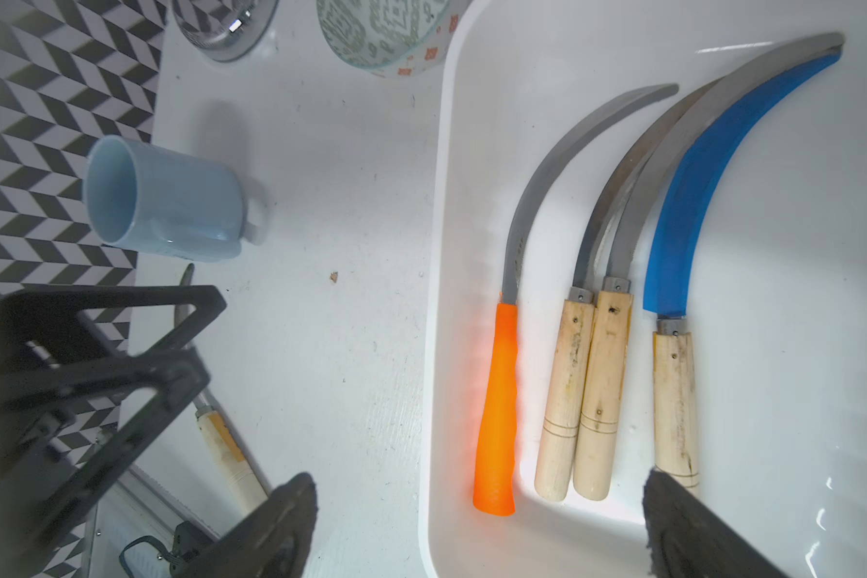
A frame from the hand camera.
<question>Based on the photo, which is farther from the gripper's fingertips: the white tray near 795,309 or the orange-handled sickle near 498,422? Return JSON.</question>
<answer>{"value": "white tray"}</answer>
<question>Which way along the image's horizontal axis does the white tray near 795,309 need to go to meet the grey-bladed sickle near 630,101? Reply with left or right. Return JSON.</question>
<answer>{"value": "left"}</answer>
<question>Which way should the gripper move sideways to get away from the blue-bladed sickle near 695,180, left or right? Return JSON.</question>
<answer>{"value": "left"}</answer>
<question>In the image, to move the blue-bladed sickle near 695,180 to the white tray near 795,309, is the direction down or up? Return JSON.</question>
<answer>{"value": "down"}</answer>
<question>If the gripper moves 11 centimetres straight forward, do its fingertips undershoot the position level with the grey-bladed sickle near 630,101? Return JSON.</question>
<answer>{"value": true}</answer>
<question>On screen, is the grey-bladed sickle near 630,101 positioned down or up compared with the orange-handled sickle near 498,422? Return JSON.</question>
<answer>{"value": "up"}</answer>
